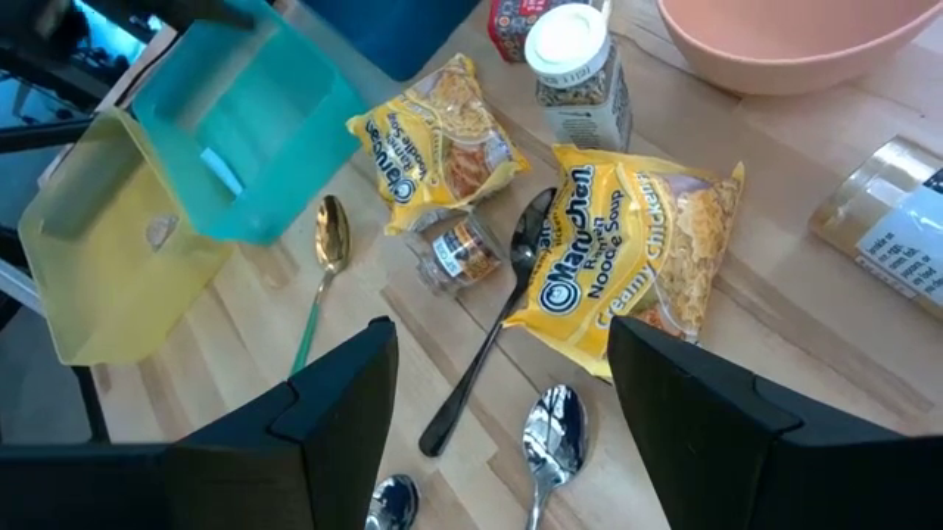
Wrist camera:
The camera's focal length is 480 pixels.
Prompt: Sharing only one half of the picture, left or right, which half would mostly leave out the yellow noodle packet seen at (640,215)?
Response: Left

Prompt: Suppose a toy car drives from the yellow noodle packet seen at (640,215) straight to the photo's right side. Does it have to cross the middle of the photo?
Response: No

